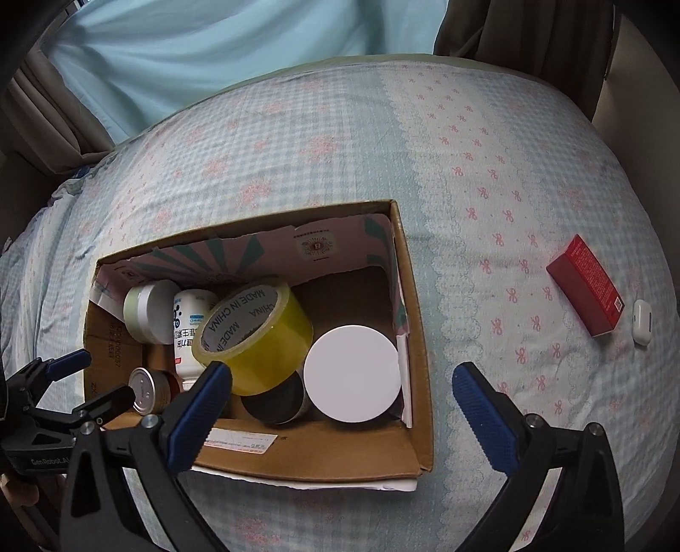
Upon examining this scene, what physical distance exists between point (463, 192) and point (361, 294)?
0.167m

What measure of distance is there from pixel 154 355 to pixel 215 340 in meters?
0.133

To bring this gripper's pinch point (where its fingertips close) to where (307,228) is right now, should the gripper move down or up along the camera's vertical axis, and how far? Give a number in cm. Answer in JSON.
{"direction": "up", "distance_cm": 8.0}

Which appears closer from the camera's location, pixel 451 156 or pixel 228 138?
pixel 451 156

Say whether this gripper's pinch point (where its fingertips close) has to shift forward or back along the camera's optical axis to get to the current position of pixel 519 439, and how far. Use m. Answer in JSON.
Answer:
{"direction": "back", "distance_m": 0.073}

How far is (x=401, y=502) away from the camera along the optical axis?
173 millimetres

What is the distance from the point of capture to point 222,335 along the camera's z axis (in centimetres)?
21.2

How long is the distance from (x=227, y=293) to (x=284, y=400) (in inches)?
5.37

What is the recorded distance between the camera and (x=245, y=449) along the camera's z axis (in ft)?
0.477

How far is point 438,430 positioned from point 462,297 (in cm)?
12.4

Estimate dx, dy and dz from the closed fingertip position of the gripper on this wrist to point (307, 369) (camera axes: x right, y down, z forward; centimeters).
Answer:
(-2.4, 1.8, 4.4)

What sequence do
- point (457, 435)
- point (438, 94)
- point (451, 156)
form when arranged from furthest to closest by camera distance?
point (438, 94)
point (451, 156)
point (457, 435)

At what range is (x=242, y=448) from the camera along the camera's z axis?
146 millimetres

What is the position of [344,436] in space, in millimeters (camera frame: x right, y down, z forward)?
(3, 103, 164)

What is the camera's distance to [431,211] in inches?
10.02

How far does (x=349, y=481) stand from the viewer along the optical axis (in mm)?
113

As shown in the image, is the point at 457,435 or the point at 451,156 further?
the point at 451,156

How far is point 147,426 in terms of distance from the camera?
0.060m

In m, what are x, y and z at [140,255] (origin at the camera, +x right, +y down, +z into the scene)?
(-0.188, -0.033, 0.190)

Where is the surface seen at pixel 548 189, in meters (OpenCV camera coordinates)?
(0.273, -0.133, 0.239)

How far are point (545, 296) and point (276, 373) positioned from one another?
0.265 m

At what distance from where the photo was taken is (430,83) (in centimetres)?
32.9

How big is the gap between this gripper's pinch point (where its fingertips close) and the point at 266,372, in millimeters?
69

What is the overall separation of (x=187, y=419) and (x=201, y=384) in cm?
1.9

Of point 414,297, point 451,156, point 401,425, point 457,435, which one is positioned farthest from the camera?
point 451,156

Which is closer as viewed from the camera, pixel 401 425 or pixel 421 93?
pixel 401 425

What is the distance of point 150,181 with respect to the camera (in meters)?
0.370
